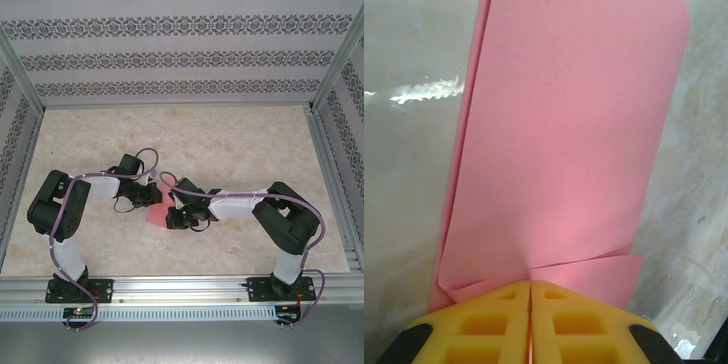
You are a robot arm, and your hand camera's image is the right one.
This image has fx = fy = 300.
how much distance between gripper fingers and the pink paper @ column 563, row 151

The gap is 5 centimetres.

